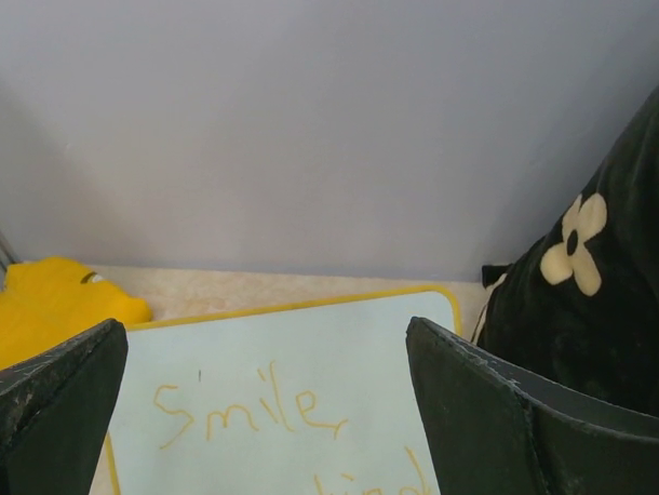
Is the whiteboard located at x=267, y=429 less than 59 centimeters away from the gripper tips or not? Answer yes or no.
Yes
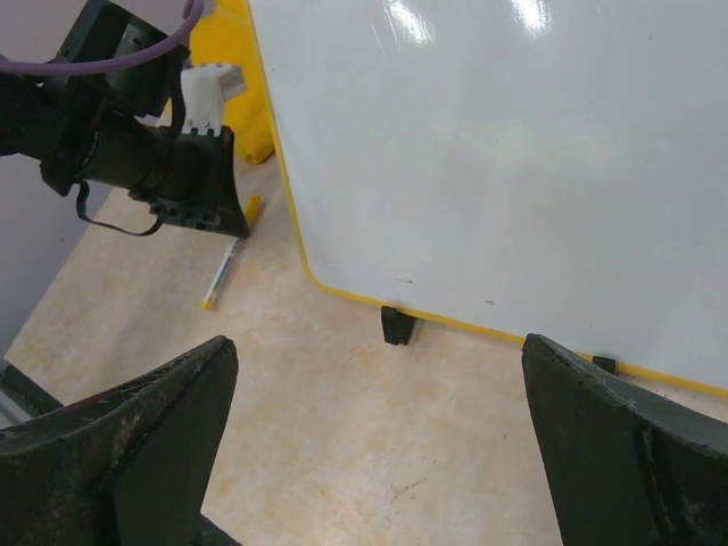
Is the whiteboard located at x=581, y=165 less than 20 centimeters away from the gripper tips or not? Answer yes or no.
Yes
